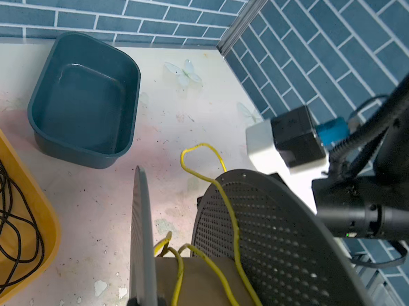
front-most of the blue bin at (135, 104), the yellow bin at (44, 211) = The yellow bin
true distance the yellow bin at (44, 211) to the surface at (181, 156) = 31 cm
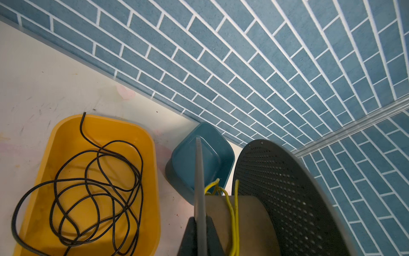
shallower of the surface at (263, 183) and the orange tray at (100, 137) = The surface at (263, 183)
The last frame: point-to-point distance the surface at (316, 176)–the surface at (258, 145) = 76 cm
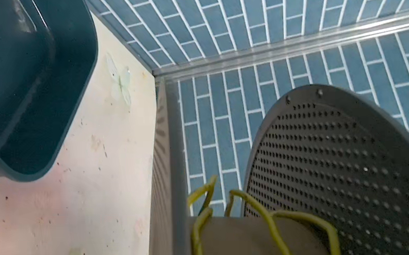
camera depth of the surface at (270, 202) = 19 cm
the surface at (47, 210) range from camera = 40 cm
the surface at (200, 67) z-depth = 92 cm
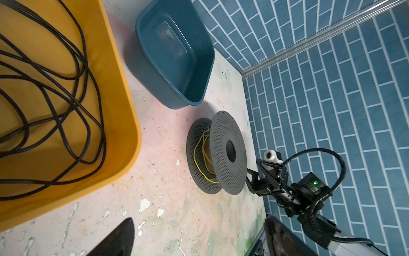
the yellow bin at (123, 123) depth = 19 cm
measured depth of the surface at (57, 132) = 17 cm
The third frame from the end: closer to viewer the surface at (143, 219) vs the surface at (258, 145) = The surface at (258, 145)
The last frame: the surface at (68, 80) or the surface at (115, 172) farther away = The surface at (68, 80)
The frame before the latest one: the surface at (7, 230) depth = 34 cm
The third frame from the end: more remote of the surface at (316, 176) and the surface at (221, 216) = The surface at (316, 176)
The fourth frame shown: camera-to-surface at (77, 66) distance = 19 cm
